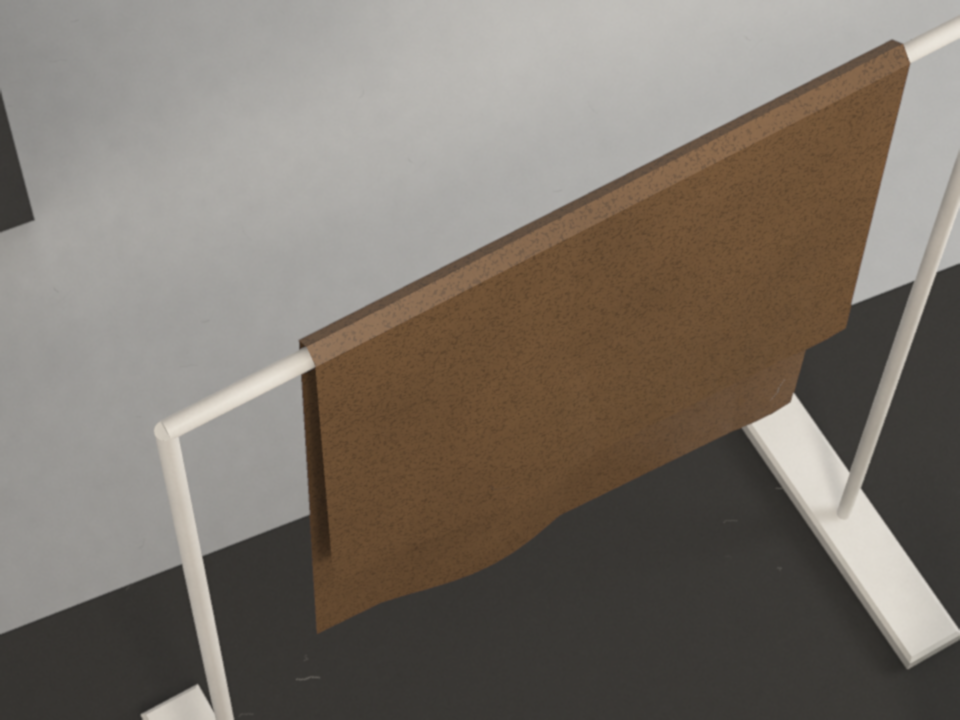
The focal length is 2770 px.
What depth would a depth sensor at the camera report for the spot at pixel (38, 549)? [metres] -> Approx. 2.00 meters
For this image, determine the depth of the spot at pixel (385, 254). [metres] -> Approx. 2.11 meters
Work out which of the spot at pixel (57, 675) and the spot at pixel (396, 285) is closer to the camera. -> The spot at pixel (57, 675)
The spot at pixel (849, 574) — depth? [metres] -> Approx. 1.34 meters
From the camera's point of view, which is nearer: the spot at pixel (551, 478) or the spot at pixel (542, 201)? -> The spot at pixel (551, 478)
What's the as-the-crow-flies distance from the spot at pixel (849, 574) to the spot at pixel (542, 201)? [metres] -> Approx. 0.84 meters
